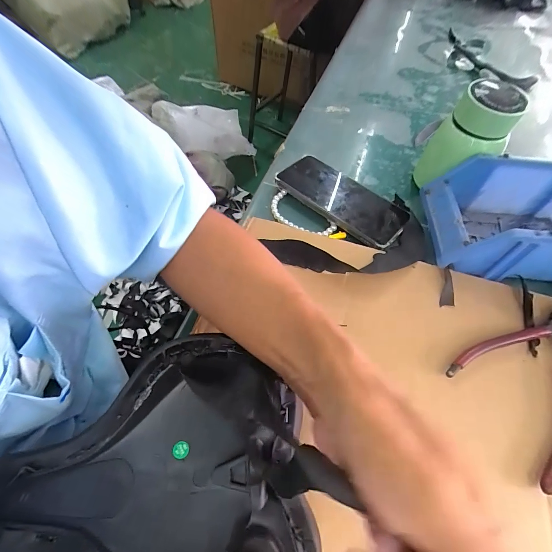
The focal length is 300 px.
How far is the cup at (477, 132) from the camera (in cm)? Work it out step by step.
Edges: (499, 80), (418, 188)
Physical size ≈ 16.0 cm
Apparent size = sqrt((499 - 418)^2 + (188 - 80)^2) = 135 px
Distance from the camera = focal length * physical size / apparent size = 300 * 16.0 / 135 = 35.6 cm
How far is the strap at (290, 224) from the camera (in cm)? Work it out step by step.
Edges: (272, 198), (329, 236)
Physical size ≈ 8.2 cm
Apparent size = sqrt((329 - 272)^2 + (236 - 198)^2) = 69 px
Distance from the camera = focal length * physical size / apparent size = 300 * 8.2 / 69 = 35.7 cm
